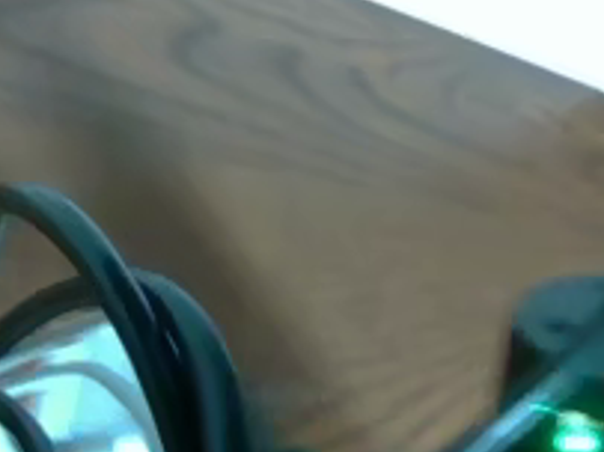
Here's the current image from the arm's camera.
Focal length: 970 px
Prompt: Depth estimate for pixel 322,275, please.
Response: 63.7 cm.

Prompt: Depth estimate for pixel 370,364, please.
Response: 64.6 cm.

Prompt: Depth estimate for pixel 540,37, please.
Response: 88.2 cm.

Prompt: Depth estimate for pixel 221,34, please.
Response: 63.4 cm.

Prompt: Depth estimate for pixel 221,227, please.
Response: 58.5 cm.

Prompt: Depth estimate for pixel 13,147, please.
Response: 49.7 cm.

